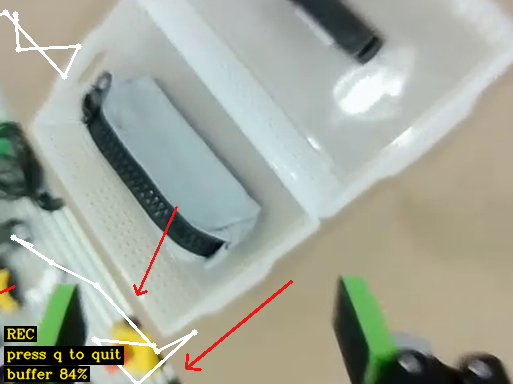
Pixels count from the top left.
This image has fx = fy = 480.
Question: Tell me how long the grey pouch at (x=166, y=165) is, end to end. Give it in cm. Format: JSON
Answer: {"estimate_cm": 19}

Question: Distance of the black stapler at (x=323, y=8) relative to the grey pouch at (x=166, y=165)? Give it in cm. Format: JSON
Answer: {"estimate_cm": 23}

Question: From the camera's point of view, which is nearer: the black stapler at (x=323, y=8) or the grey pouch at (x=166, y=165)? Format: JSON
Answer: {"estimate": "black stapler"}

